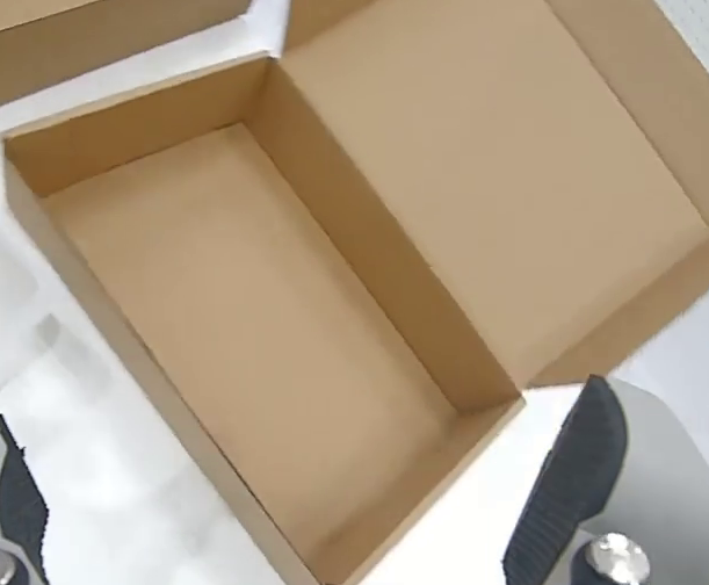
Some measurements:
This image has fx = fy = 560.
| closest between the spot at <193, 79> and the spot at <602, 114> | The spot at <193, 79> |
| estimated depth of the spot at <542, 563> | 8.4 centimetres |
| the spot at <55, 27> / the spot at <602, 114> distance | 39.3 centimetres |
